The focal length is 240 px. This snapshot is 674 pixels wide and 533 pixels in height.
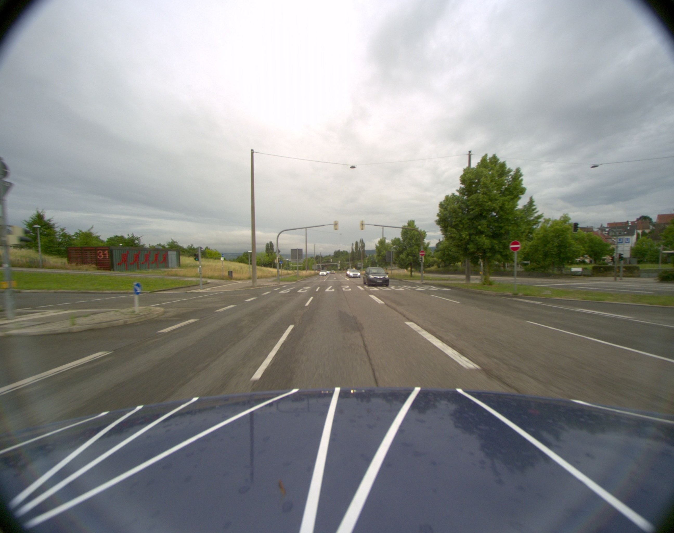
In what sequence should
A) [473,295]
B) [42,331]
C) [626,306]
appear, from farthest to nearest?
[473,295] > [626,306] > [42,331]

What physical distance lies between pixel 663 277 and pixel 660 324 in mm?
26304

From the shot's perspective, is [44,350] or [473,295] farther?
[473,295]

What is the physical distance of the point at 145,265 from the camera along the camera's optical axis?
31.2m

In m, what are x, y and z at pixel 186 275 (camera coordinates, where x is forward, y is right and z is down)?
(26.38, -16.95, 0.66)

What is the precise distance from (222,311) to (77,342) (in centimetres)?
440

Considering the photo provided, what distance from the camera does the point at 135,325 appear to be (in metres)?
7.12

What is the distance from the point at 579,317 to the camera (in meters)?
7.70

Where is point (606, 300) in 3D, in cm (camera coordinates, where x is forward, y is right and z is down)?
(1079, 1223, 141)

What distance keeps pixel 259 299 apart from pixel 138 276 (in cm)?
1835

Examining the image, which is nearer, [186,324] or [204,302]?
[186,324]

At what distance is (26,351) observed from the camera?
199 inches

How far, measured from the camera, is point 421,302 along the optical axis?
10.9m

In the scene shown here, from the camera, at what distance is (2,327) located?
22.4 feet

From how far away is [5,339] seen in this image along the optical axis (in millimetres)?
5611

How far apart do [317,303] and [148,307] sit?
24.5ft

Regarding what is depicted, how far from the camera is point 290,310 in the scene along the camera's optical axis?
9686 mm

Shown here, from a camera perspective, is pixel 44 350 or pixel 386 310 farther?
pixel 386 310

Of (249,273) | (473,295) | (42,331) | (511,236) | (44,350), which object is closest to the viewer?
(44,350)

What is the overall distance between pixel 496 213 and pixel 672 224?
63.7ft

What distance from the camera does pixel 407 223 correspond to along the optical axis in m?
34.8

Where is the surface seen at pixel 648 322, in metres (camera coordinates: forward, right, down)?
(6.92, 9.09, 1.55)

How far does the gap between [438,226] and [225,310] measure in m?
15.2
